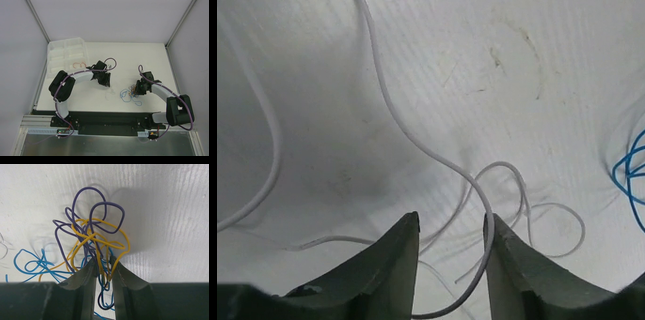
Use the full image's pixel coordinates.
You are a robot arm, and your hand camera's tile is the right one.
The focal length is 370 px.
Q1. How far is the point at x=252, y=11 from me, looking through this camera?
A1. 11.2 cm

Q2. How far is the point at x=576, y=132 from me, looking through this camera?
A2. 18.8 cm

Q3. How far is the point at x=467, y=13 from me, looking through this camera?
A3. 13.9 cm

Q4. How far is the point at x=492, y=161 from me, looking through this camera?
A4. 17.2 cm

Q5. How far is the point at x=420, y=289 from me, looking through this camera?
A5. 18.6 cm

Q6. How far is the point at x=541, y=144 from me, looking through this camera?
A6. 18.1 cm

